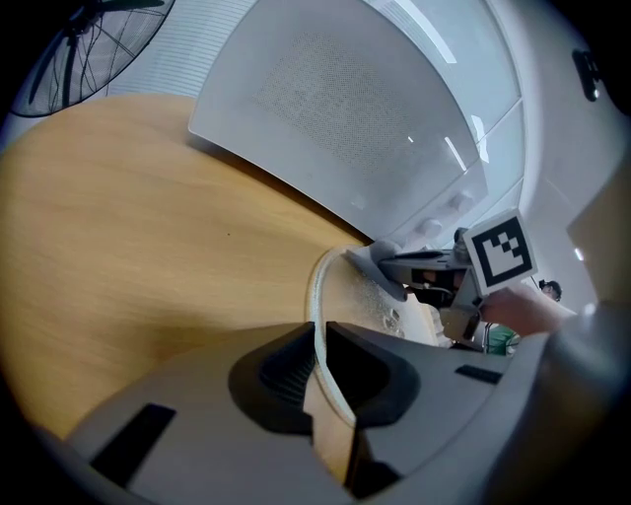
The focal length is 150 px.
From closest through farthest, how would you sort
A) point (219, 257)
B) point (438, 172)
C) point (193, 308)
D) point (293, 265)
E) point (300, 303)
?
1. point (193, 308)
2. point (219, 257)
3. point (300, 303)
4. point (293, 265)
5. point (438, 172)

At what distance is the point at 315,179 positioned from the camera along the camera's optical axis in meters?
0.191

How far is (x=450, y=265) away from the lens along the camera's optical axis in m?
0.138

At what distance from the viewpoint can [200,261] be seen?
9.4 cm

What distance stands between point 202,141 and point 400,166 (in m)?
0.297

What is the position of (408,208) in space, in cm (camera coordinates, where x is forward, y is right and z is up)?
(22.3, 15.5, 7.4)

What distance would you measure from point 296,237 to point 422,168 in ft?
0.673

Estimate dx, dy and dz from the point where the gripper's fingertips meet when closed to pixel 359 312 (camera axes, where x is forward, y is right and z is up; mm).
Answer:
(41, 38, -11)

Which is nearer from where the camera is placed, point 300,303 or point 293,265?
point 300,303

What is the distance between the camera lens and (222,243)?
4.44 inches

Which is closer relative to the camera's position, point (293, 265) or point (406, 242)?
point (293, 265)

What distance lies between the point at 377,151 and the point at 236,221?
18.7 cm

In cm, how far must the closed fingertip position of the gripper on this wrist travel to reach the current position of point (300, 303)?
3.0

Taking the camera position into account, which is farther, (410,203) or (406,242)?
(406,242)

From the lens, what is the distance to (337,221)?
0.268 metres

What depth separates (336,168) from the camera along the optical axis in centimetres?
18.0

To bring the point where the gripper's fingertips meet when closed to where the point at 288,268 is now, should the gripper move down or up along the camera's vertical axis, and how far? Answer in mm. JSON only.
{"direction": "up", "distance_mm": 37}

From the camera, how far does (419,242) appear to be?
27.4 centimetres

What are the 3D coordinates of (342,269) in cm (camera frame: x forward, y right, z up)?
(18.4, 3.2, -2.2)

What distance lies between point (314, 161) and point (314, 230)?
0.301 ft

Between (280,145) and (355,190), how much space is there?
4.67 inches

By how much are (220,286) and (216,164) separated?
0.168 m

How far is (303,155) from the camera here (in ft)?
0.549

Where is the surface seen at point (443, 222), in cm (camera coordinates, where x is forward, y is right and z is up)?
(23.6, 24.6, 5.8)

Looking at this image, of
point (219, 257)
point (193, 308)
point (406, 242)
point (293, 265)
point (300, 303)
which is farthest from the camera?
point (406, 242)

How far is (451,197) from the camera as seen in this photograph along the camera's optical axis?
0.200 m

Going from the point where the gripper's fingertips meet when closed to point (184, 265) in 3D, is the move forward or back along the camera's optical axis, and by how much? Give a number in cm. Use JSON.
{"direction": "back", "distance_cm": 2.5}
